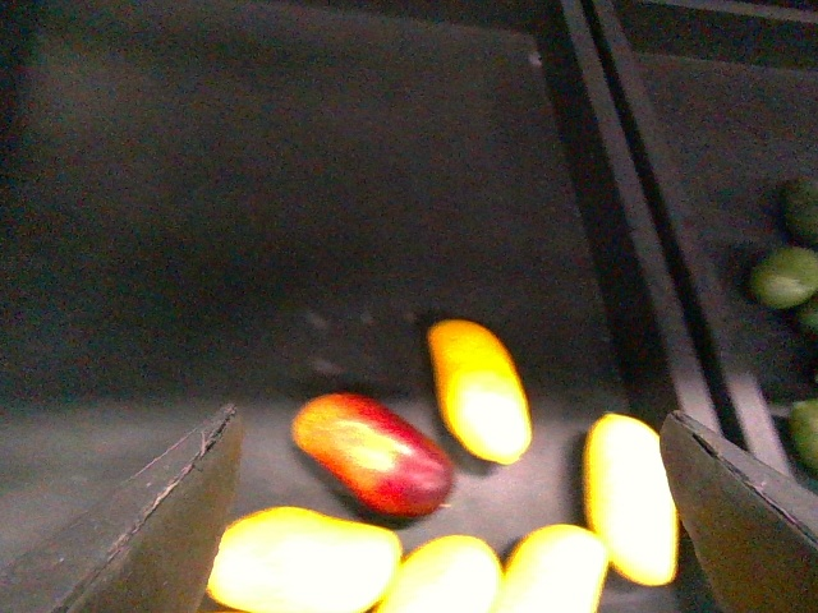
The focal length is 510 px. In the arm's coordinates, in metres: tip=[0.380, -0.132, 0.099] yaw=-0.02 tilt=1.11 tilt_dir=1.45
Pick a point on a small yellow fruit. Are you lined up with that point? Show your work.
Small yellow fruit: at (444, 588)
Spot straight below the gripper: (322, 578)
Gap right in the image ≈ 0.067 m
Gap up in the image ≈ -0.009 m
Image right, in the arm's axes = (cos(yaw), sin(yaw)) = (cos(-0.02), sin(-0.02)) = (1.000, -0.020)
Image up, in the arm's axes = (-sin(yaw), cos(yaw)) = (0.020, 1.000)
Move = gap right × image right + gap up × image up = 0.067 × (1.000, -0.020) + (-0.009) × (0.020, 1.000) = (0.067, -0.010) m
New position = tip + move = (0.380, -0.132) + (0.067, -0.010) = (0.447, -0.142) m
Distance to move = √(0.067² + (-0.010)²) = 0.068 m
Lined up (within 0.02 m)? 0.068 ≥ 0.02, so no
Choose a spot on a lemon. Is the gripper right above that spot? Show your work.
Lemon: at (546, 586)
Spot straight below the gripper: (322, 578)
Gap right in the image ≈ 0.135 m
Gap up in the image ≈ -0.005 m
Image right, in the arm's axes = (cos(yaw), sin(yaw)) = (cos(-0.02), sin(-0.02)) = (1.000, -0.020)
Image up, in the arm's axes = (-sin(yaw), cos(yaw)) = (0.020, 1.000)
Move = gap right × image right + gap up × image up = 0.135 × (1.000, -0.020) + (-0.005) × (0.020, 1.000) = (0.135, -0.008) m
New position = tip + move = (0.380, -0.132) + (0.135, -0.008) = (0.515, -0.140) m
Distance to move = √(0.135² + (-0.008)²) = 0.135 m
Lined up (within 0.02 m)? 0.135 ≥ 0.02, so no
